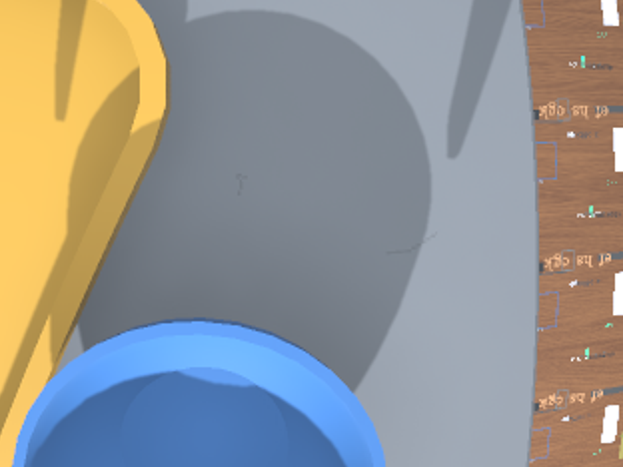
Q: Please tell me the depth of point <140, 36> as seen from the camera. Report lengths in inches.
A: 6.0 in.
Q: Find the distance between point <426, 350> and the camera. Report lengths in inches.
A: 7.3 in.
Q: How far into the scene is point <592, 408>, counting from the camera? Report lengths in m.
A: 1.022 m.
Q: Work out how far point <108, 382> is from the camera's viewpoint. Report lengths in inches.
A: 6.5 in.
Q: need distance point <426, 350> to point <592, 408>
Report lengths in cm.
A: 98.4 cm.
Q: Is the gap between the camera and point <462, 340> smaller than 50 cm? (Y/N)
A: Y.
